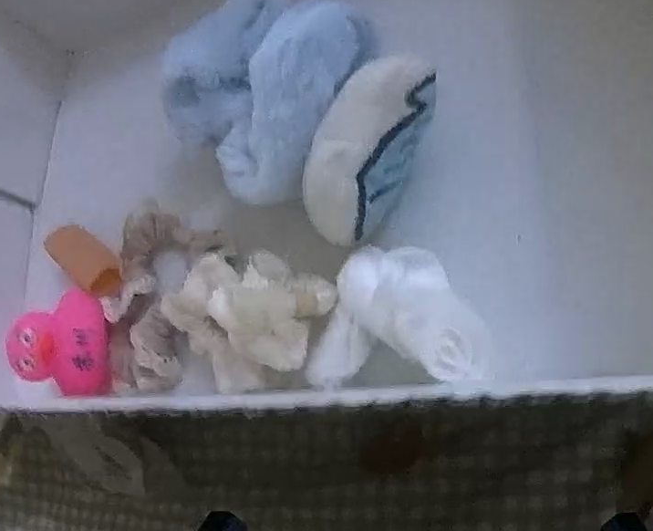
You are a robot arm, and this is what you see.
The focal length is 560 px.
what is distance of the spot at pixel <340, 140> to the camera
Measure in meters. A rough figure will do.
0.16 m
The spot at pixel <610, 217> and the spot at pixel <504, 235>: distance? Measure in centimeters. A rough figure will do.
4 cm
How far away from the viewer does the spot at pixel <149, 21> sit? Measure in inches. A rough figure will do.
12 in
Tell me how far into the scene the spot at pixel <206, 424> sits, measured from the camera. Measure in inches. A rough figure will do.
8 in
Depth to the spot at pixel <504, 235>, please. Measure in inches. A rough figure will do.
7 in
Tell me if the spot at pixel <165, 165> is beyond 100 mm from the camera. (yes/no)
Yes
